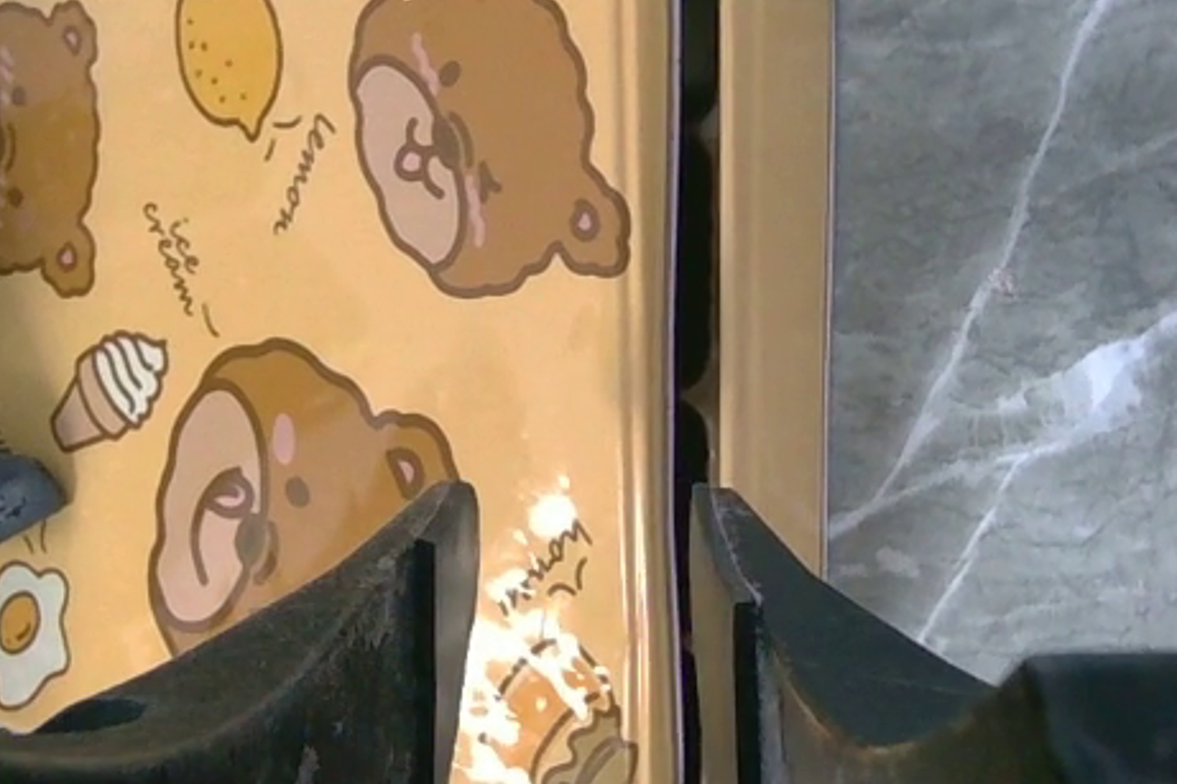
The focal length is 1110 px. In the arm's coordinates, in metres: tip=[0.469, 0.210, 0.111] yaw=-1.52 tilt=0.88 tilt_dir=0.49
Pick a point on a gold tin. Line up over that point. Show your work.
Gold tin: at (330, 197)
Where the gripper would land: (667, 475)
Error right in the image ~ -0.067 m
Error up in the image ~ 0.044 m
Image right, in the arm's axes = (cos(yaw), sin(yaw)) = (cos(-1.52), sin(-1.52)) = (0.051, -0.999)
Image up, in the arm's axes = (-sin(yaw), cos(yaw)) = (0.999, 0.051)
Move = error right * image right + error up * image up = -0.067 * (0.051, -0.999) + 0.044 * (0.999, 0.051) = (0.041, 0.069) m
Goal = tip + move = (0.469, 0.210) + (0.041, 0.069) = (0.510, 0.279) m
Distance to move = sqrt(0.041**2 + 0.069**2) = 0.080 m
Lined up already (within 0.02 m)? 0.080 >= 0.02, so no
